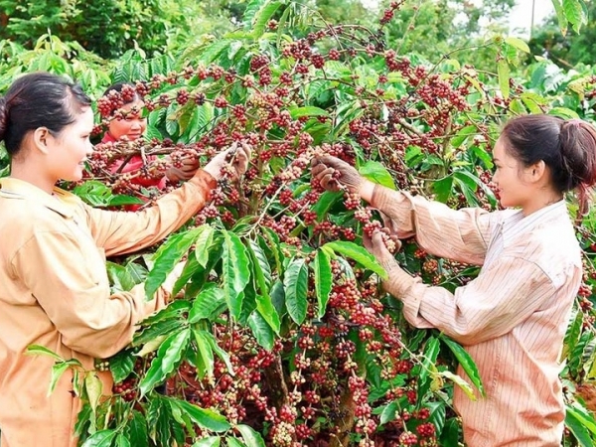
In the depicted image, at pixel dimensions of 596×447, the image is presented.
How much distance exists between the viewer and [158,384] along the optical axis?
5.64 feet

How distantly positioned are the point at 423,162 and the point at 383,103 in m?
0.29

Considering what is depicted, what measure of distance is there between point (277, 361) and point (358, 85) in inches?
35.8

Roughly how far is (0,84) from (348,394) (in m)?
2.22

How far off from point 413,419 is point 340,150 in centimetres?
78

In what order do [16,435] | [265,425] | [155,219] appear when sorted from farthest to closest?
[265,425], [155,219], [16,435]

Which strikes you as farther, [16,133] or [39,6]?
[39,6]

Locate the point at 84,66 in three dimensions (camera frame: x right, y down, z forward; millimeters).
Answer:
(-1124, -831, 4028)

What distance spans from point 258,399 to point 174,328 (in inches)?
13.8

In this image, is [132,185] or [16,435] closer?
[16,435]

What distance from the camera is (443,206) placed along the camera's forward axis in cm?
210

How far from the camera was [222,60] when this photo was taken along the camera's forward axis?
8.30 ft

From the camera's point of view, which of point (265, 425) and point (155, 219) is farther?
point (265, 425)

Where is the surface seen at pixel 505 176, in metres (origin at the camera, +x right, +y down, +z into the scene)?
(0.51, -0.12, 1.92)

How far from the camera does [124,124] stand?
2641mm

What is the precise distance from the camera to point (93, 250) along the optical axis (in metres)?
1.78

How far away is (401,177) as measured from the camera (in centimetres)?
238

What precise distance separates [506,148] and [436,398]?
74 centimetres

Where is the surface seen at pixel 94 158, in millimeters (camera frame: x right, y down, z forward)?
(-595, -191, 2236)

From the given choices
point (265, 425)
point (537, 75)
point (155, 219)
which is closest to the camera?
point (155, 219)

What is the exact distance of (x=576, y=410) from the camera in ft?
7.27

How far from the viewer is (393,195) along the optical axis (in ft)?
6.78

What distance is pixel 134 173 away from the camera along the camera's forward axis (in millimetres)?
2264
